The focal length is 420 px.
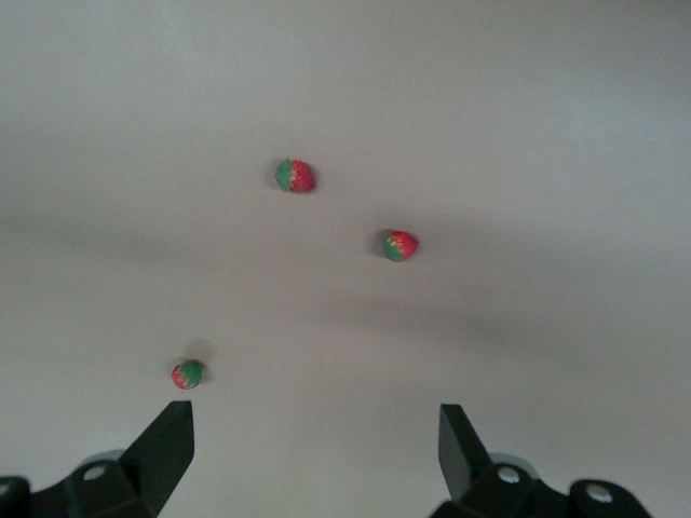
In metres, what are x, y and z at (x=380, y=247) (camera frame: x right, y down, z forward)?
(0.033, -0.014, 0.434)

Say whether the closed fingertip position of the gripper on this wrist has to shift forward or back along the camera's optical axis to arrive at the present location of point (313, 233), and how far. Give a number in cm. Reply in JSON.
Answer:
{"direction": "forward", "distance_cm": 26.4}

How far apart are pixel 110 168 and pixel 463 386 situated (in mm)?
446

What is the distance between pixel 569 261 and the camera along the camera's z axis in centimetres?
44.3

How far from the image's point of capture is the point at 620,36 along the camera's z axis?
1.231ft

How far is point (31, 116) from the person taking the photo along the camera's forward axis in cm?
38.6

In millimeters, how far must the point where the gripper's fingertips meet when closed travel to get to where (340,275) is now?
283

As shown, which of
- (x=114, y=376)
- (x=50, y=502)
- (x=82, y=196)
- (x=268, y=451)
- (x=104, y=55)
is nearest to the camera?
(x=50, y=502)

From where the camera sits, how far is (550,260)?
0.44 metres

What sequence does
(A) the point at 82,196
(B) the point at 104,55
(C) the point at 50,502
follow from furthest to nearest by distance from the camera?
(A) the point at 82,196, (B) the point at 104,55, (C) the point at 50,502

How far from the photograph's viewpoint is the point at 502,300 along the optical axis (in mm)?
456

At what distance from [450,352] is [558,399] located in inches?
5.97

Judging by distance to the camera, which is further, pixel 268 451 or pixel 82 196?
pixel 268 451

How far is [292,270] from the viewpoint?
440 mm

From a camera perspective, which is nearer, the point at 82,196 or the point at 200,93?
the point at 200,93

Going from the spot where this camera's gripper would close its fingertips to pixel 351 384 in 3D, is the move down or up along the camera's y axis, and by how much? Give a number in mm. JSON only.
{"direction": "down", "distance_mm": 85}

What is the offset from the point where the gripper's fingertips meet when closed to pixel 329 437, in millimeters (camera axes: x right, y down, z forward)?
(-12, 157, 345)

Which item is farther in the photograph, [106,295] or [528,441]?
[528,441]

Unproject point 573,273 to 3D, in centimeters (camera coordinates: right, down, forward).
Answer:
(24.3, 1.4, 44.8)

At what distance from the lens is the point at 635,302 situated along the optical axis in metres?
0.46

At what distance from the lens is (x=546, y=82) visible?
15.21 inches

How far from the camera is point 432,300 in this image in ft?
1.49

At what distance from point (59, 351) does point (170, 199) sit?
0.23 meters

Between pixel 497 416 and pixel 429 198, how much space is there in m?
0.28

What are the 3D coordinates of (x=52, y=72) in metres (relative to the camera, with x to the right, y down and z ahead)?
(-0.268, -0.170, 0.375)

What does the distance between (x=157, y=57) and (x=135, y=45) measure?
2.0cm

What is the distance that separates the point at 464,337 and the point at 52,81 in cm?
48.1
